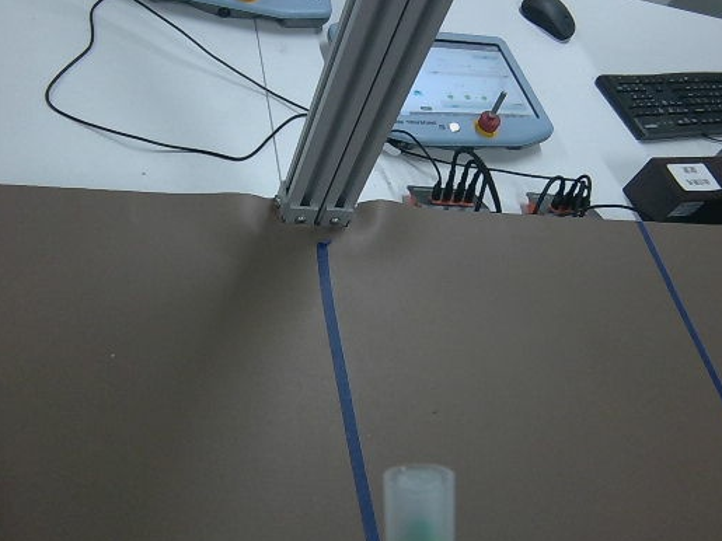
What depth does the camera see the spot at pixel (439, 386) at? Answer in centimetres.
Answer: Estimated at 54.6 centimetres.
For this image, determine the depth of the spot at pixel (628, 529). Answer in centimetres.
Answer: Approximately 52.5 centimetres.
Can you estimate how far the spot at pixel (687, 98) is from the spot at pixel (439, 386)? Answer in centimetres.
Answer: Around 89.2 centimetres, point to point.
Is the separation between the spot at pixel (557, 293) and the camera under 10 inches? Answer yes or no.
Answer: no
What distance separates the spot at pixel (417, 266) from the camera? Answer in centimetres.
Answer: Depth: 61.1 centimetres.
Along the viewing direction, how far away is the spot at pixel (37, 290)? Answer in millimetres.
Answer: Maybe 483 millimetres.
